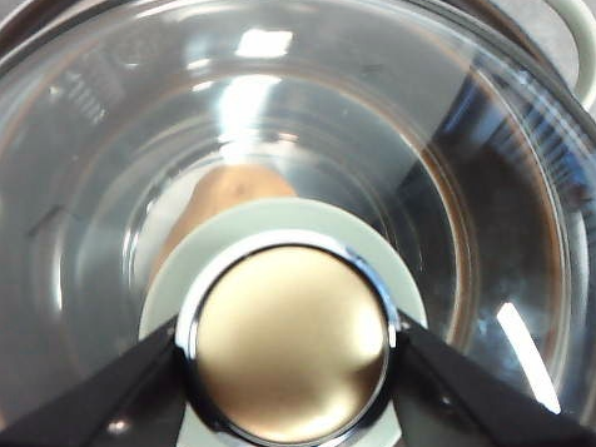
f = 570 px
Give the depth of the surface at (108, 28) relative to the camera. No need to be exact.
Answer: 15 cm.
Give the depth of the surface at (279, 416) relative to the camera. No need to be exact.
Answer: 11 cm.
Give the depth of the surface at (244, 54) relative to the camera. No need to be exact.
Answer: 17 cm.
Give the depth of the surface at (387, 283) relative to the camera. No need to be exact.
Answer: 12 cm.
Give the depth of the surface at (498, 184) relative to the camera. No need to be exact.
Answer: 18 cm.
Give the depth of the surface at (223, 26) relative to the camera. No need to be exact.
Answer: 16 cm.
